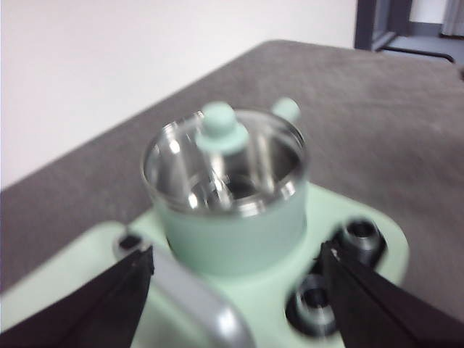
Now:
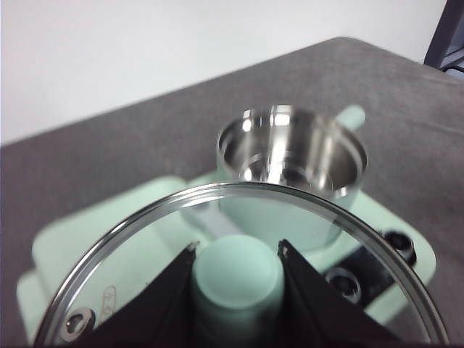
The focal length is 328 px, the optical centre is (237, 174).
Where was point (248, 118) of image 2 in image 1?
[173, 138]
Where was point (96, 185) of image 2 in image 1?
[35, 252]
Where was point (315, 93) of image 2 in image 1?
[253, 99]
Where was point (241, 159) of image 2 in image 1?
[178, 184]
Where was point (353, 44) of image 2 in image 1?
[280, 45]
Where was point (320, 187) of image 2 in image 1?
[270, 191]
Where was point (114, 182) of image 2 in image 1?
[54, 244]
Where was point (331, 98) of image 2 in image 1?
[269, 100]
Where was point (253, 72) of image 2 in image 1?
[187, 93]
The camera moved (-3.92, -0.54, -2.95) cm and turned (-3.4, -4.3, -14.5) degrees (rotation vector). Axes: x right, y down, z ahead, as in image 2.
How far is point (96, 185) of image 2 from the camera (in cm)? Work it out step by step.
Same point in image 1: (35, 252)
Lens distortion: small
Without the rotation = (35, 252) rotated by (3.4, 4.3, 14.5) degrees = (59, 182)
Disparity in x = 59 - 96 = -37 px
Pixels from centre = 59 - 237 = -178 px
Depth = (focal length * move right - pixels from centre * move ahead) / disparity = (328 * (-3.92) - (-178) * (-2.95)) / (-37) = (-1285.76 - 525.1) / (-37) = -1810.86 / (-37) = 48.9 cm
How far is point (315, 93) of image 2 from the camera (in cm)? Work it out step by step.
Same point in image 1: (253, 99)
Lens distortion: small
Without the rotation = (253, 99) rotated by (3.4, 4.3, 14.5) degrees = (299, 87)
Disparity in x = 299 - 315 = -16 px
Pixels from centre = 299 - 237 = 62 px
Depth = (focal length * move right - pixels from centre * move ahead) / disparity = (328 * (-3.92) - 62 * (-2.95)) / (-16) = (-1285.76 - (-182.9)) / (-16) = -1102.86 / (-16) = 68.9 cm
